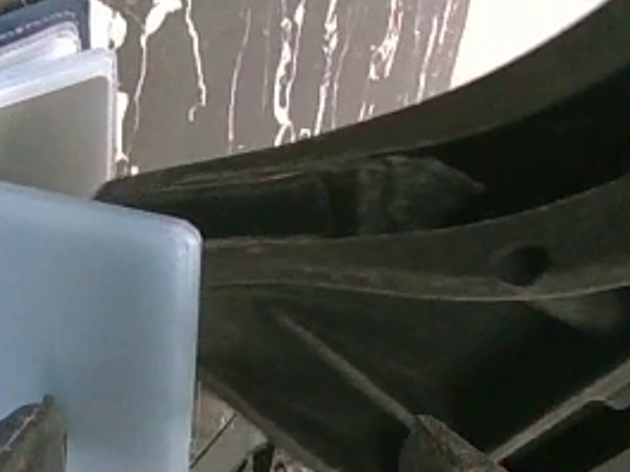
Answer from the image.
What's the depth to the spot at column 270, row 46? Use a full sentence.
The spot at column 270, row 46 lies at roughly 33.0 centimetres from the camera.

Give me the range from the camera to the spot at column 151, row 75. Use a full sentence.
Relative to the camera, the spot at column 151, row 75 sits at a depth of 24.9 centimetres.

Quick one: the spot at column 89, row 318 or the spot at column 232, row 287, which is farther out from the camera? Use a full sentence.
In this photo, of the spot at column 232, row 287 and the spot at column 89, row 318, the more distant one is the spot at column 232, row 287.

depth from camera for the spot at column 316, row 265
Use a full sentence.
The distance between the lens and the spot at column 316, row 265 is 15.7 centimetres.

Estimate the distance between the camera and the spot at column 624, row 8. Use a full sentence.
The estimated depth of the spot at column 624, row 8 from the camera is 18.2 centimetres.

